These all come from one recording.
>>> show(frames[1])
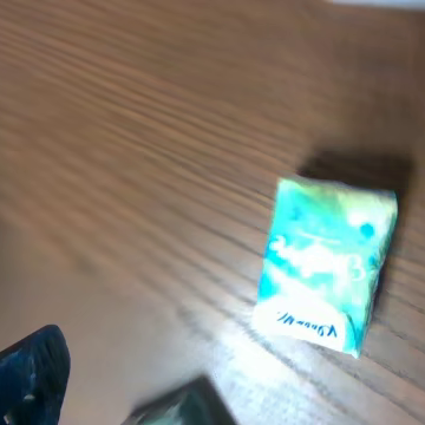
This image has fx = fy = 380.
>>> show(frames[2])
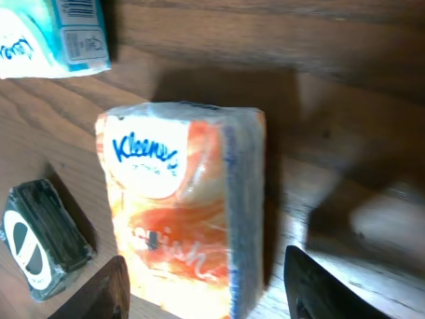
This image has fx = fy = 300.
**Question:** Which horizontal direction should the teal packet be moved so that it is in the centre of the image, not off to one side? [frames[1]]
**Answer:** Left

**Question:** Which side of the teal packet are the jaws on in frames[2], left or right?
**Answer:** Right

